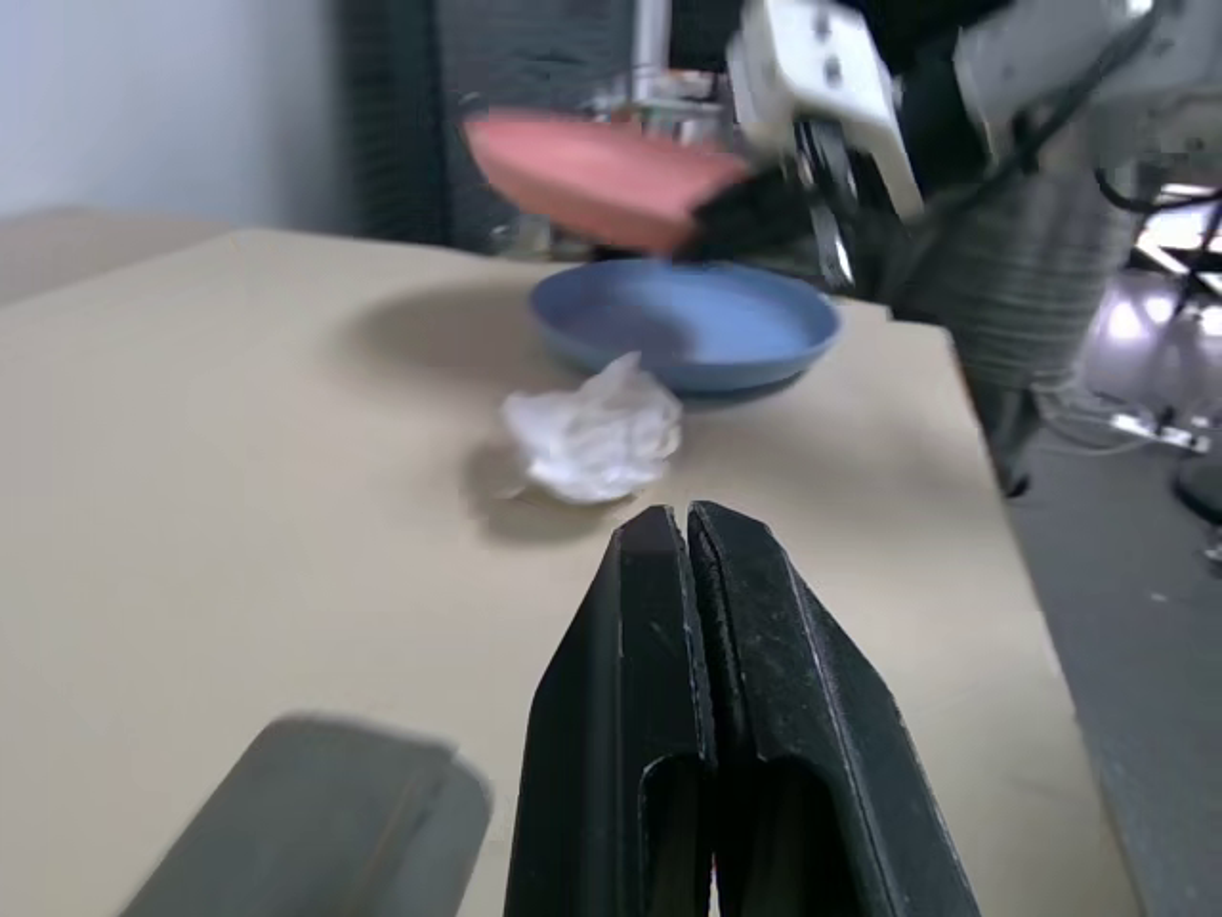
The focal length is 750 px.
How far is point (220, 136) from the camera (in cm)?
84.0
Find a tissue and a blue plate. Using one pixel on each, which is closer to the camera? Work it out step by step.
Tissue: pixel (596, 444), depth ≈ 29.2 cm
Blue plate: pixel (711, 329), depth ≈ 47.7 cm
Comparison: 29.2 < 47.7
Closer: tissue
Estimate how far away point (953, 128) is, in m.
0.311
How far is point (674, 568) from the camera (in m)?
0.077
